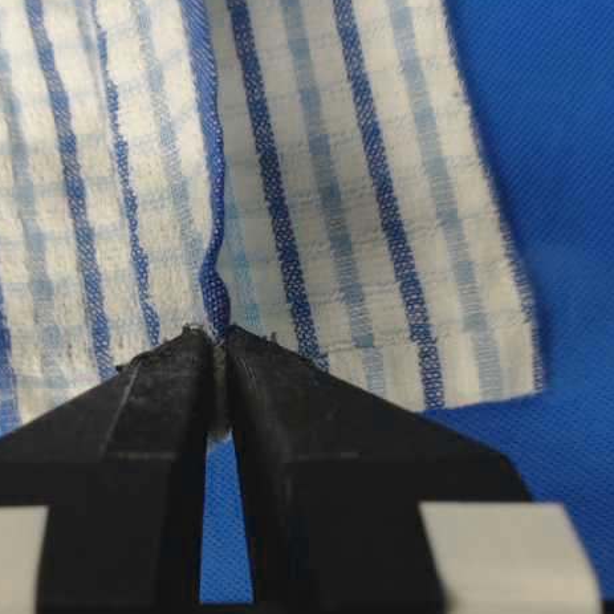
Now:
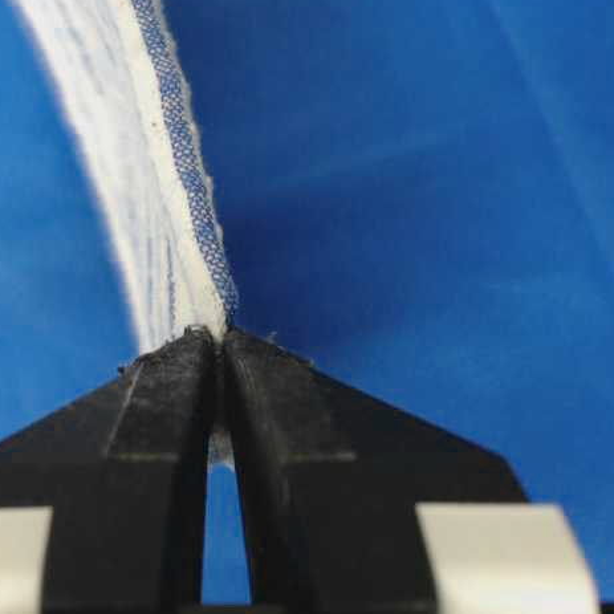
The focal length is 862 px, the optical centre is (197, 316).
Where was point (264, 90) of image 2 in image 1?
out of view
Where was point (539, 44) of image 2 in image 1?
out of view
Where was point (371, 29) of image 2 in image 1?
out of view
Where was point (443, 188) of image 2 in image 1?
out of view
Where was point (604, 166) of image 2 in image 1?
out of view
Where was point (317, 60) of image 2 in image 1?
out of view
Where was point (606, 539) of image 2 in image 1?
out of view
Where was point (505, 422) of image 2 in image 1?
out of view
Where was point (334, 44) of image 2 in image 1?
out of view
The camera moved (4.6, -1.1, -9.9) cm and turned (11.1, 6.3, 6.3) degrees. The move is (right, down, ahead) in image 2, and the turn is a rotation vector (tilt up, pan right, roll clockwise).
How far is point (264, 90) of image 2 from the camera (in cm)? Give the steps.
Same point in image 1: out of view, so can't triangulate
Estimated depth ≈ 35.4 cm
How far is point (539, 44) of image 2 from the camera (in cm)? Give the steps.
Same point in image 1: out of view, so can't triangulate
Estimated depth ≈ 34.6 cm
